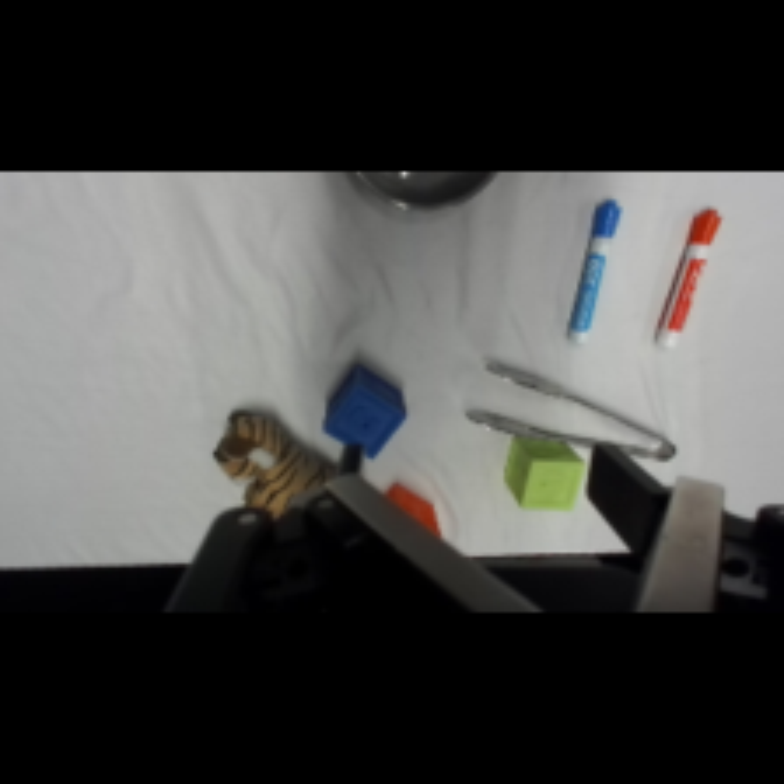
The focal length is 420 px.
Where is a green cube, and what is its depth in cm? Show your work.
Location: (544, 474)
Endpoints: (544, 442), (544, 509)
Apparent size = 509 − 442 = 67 px
True size ≈ 6.7 cm
Depth = focal length × true size ÷ apparent size = 420 × 6.7 ÷ 67 = 42.0 cm
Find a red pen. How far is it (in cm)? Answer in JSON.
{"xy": [687, 274], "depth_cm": 39.2}
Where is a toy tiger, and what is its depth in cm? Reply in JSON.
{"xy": [271, 463], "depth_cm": 43.2}
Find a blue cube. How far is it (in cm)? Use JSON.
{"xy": [365, 411], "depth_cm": 38.3}
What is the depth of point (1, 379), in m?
0.395
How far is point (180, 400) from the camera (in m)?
0.416
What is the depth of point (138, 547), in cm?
47.6
